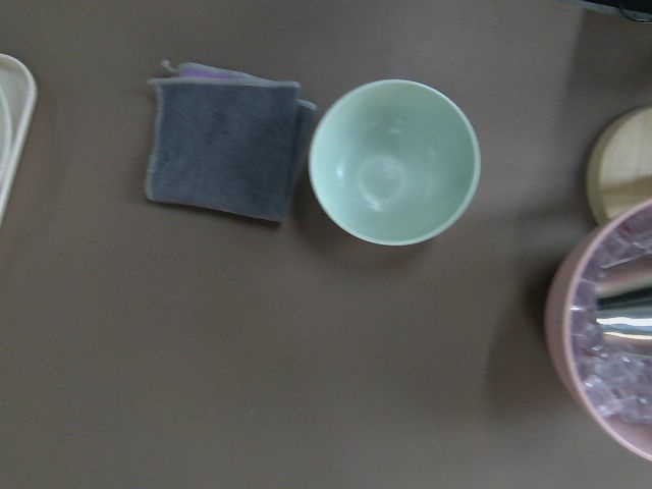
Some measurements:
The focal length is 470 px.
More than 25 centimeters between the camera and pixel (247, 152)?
yes
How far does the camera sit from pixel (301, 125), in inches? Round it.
Pixel (301, 125) sits about 17 inches away.
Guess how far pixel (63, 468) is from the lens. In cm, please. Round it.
Pixel (63, 468) sits about 40 centimeters away.
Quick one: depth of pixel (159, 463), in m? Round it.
Roughly 0.41 meters.
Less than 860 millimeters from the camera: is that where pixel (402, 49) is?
yes
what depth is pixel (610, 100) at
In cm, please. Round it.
Somewhere near 44 centimeters.
